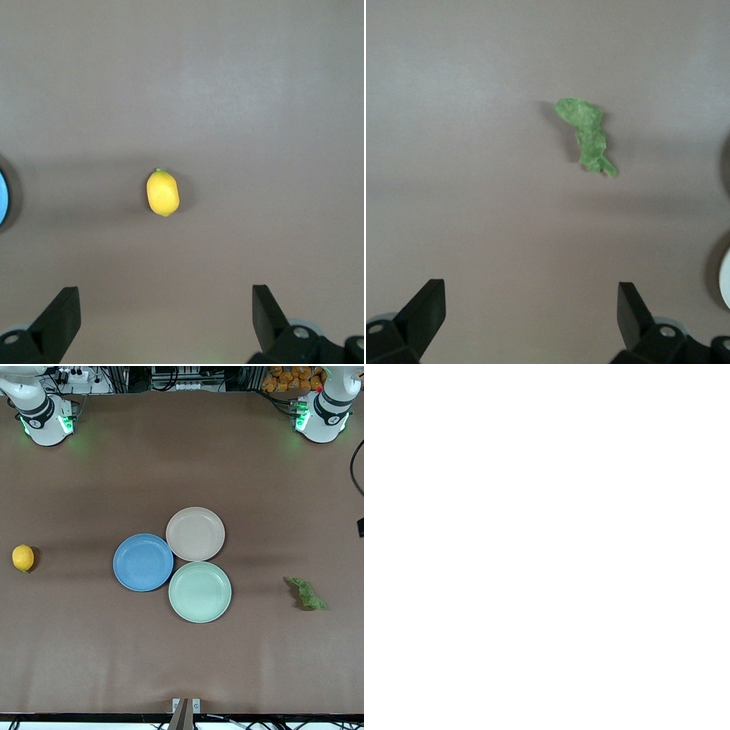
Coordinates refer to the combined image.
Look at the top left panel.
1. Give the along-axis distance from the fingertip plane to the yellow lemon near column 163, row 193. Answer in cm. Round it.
Around 39 centimetres
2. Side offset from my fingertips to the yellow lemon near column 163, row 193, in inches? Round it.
Left 1 inch
